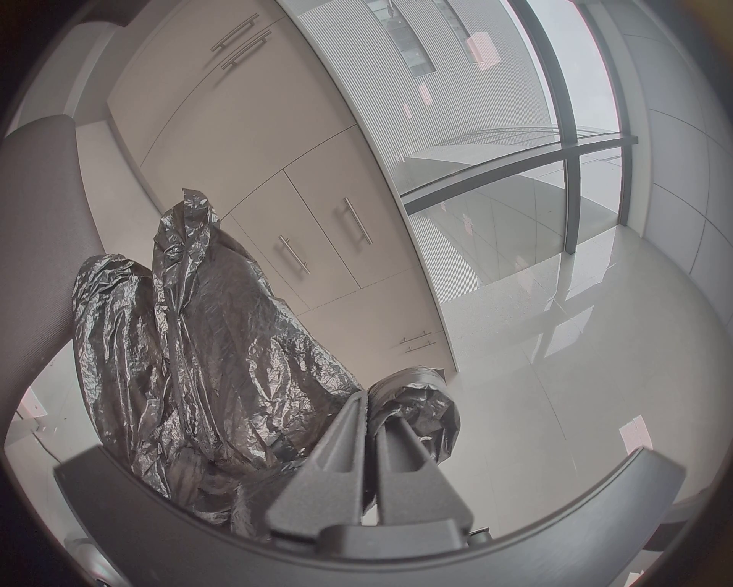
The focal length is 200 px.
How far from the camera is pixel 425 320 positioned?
796mm

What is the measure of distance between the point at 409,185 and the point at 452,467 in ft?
4.658

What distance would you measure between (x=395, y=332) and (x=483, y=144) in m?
1.058

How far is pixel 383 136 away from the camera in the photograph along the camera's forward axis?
0.780 meters

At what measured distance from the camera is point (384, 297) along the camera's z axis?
0.719 metres

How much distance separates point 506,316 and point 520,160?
93.8 cm

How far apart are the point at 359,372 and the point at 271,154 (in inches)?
41.06

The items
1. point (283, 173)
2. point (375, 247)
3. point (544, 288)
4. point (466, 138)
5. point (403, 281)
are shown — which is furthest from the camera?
point (544, 288)

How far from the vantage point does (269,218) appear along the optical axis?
20.80 inches

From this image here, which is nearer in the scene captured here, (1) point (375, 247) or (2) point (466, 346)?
(1) point (375, 247)

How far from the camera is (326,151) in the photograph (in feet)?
1.392

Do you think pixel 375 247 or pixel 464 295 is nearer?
pixel 375 247

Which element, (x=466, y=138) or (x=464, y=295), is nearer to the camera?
(x=466, y=138)

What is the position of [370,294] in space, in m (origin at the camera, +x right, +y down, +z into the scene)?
(0.014, -0.001, 0.708)

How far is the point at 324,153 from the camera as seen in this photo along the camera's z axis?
42.6 cm

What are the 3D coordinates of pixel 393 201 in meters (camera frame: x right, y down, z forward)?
(0.075, -0.254, 0.510)

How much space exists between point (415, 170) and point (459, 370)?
113.9cm

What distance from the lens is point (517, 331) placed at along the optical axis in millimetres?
1027

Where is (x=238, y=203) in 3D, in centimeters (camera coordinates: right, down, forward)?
(-37.9, -27.1, 49.4)

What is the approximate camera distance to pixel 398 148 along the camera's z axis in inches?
32.06

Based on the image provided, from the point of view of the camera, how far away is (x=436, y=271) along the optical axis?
4.088 feet

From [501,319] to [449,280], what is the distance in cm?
43.9

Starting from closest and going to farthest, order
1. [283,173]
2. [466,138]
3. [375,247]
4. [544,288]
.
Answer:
1. [283,173]
2. [375,247]
3. [466,138]
4. [544,288]
